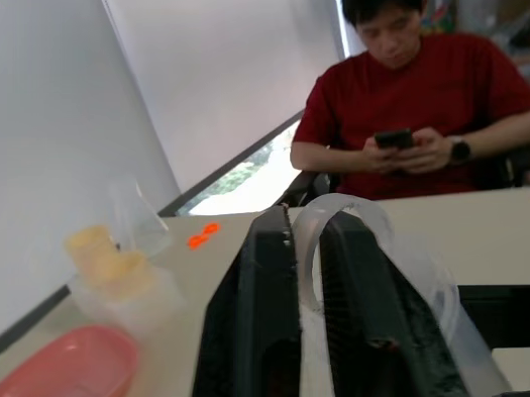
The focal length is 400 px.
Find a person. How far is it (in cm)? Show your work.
Pixel: (417, 96)
Edge pixels: (326, 172), (472, 34)
Span in the image = √((472 − 326)² + (172 − 34)²) = 201 px
Physical span ≈ 51.0 cm
Distance = focal length × physical span / span in the image = 400 × 51.0 / 201 = 101.5 cm
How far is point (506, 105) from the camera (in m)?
0.93
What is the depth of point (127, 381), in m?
0.38
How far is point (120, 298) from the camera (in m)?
0.43
